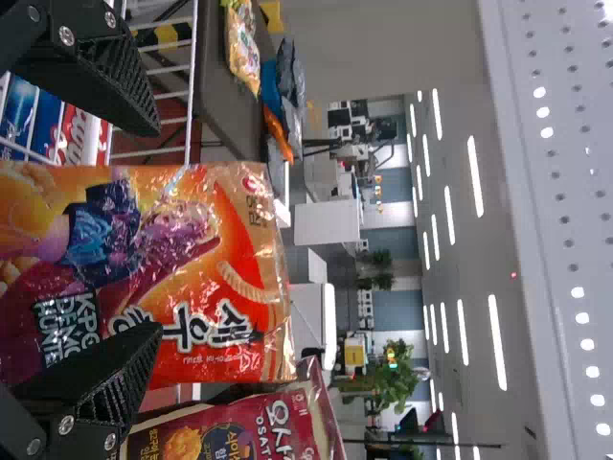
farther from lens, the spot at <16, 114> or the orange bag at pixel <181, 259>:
The spot at <16, 114>.
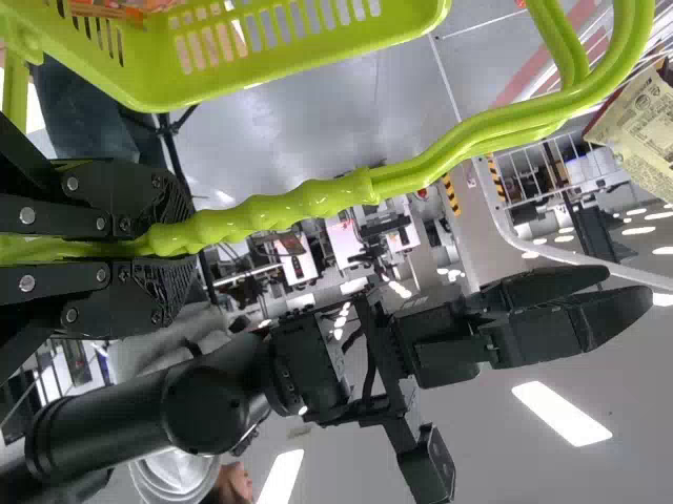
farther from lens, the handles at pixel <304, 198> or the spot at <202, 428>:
The spot at <202, 428>.
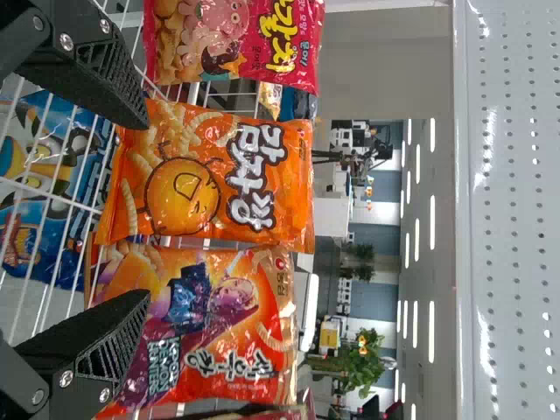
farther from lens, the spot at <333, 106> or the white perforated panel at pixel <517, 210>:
The spot at <333, 106>.
